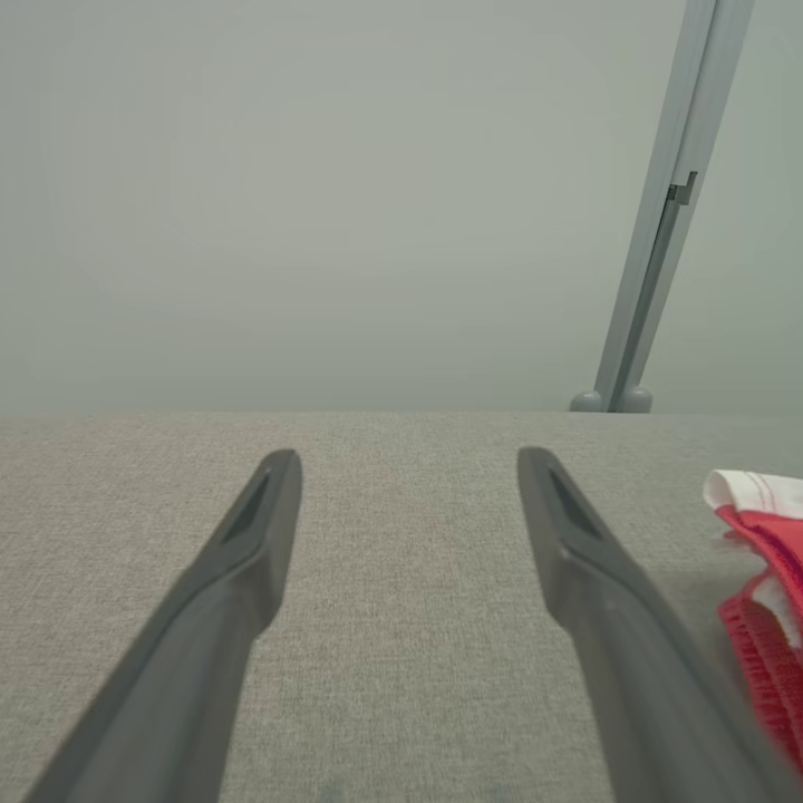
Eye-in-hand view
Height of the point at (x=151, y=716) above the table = 12 cm.
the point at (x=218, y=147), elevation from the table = 16 cm.
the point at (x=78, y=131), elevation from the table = 17 cm.
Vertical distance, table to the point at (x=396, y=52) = 24 cm.
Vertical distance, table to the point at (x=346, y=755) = 0 cm.
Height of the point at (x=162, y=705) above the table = 12 cm.
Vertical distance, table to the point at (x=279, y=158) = 15 cm.
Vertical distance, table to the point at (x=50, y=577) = 0 cm.
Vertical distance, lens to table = 17 cm.
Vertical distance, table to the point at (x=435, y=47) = 25 cm.
